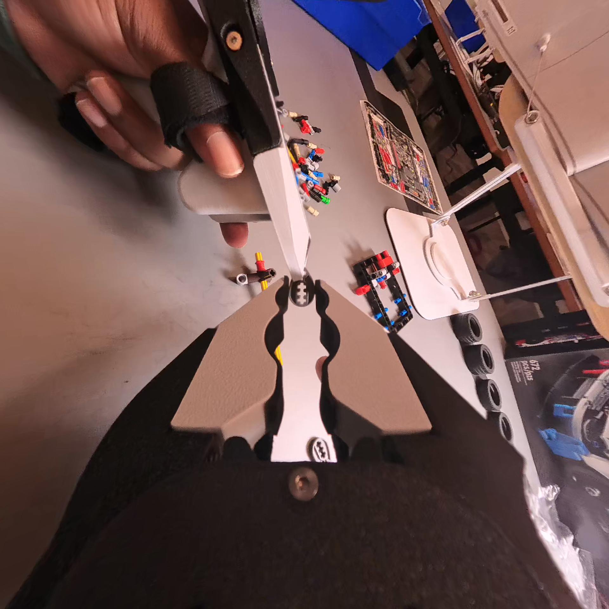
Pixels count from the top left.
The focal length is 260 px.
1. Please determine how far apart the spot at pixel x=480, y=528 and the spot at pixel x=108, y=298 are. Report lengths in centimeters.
17.8 cm
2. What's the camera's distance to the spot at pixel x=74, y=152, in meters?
0.155 m
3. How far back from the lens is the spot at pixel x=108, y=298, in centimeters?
14.4 cm
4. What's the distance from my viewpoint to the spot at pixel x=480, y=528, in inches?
1.7 in
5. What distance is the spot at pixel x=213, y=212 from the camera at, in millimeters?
132 mm
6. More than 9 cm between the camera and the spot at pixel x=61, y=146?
yes
